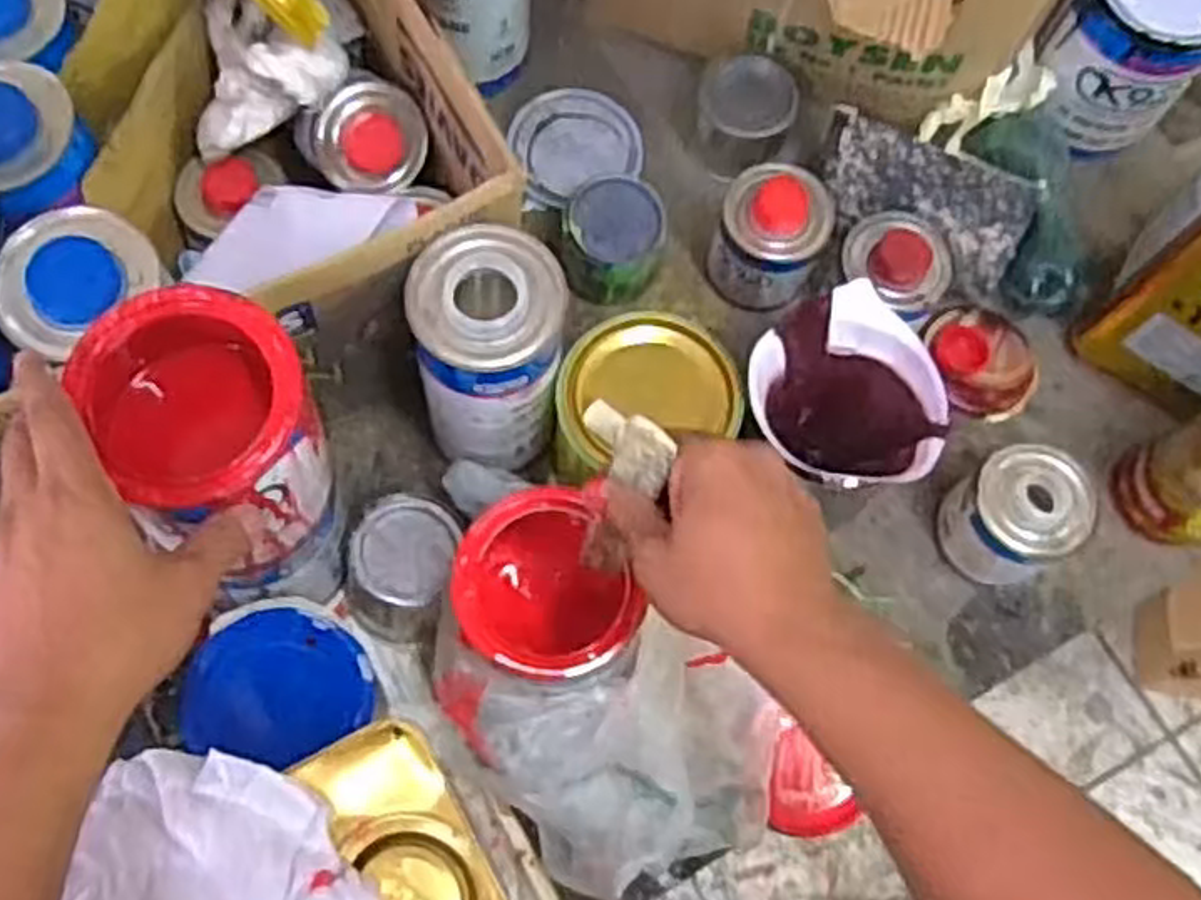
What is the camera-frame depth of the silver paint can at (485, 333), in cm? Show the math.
Opposite edges: (488, 222), (490, 469)
Physical size across the view ≈ 14.5 cm
Size in the image = √((490 − 488)² + (469 − 222)²) = 247 px
Focal length ≈ 1120 px
Distance = focal length × physical size / size in the image = 1120 × 14.5 / 247 = 65.7 cm
